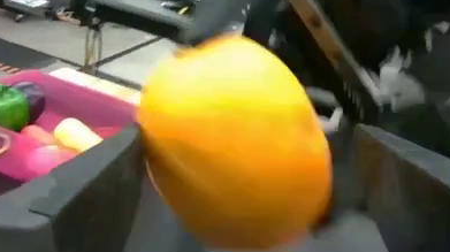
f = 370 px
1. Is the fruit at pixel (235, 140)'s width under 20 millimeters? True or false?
false
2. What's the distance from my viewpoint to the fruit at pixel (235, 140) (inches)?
3.9 inches
